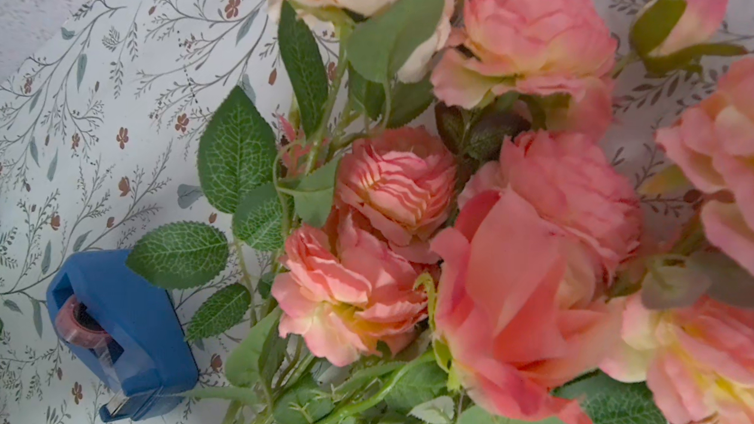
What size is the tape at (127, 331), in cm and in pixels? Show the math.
Physical size: about 12.4 cm
Edges: (79, 252), (166, 413)
Size in pixels = sqrt((166 - 79)^2 + (413 - 252)^2) = 183 px
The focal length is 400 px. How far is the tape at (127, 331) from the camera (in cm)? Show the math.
Depth = focal length * physical size / size in pixels = 400 * 12.4 / 183 = 27.1 cm
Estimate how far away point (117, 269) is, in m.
0.29
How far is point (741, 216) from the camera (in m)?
0.11
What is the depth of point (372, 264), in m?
0.15
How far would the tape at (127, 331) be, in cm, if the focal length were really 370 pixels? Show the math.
Depth = focal length * physical size / size in pixels = 370 * 12.4 / 183 = 25.1 cm
